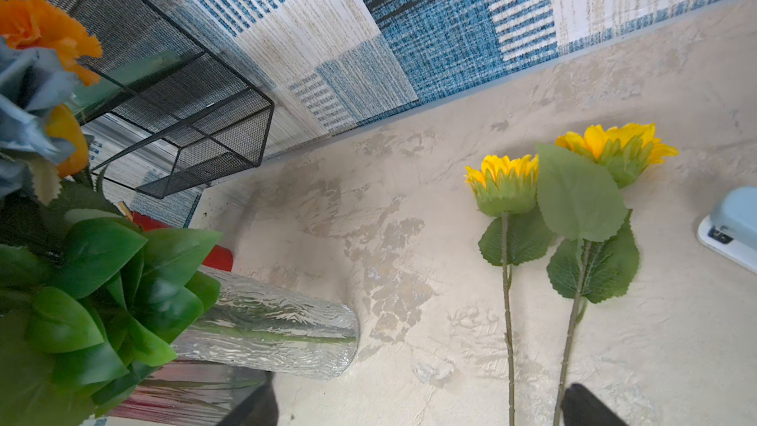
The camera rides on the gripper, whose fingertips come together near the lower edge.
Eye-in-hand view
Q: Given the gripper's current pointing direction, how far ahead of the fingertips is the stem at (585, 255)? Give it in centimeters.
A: About 16.8 cm, forward only.
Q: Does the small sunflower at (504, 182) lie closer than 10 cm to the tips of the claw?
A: no
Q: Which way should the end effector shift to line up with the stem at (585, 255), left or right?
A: Looks like right.
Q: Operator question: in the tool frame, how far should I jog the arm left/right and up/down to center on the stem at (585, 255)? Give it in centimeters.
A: It's 14.3 cm to the right and 4.7 cm down in the gripper's frame.
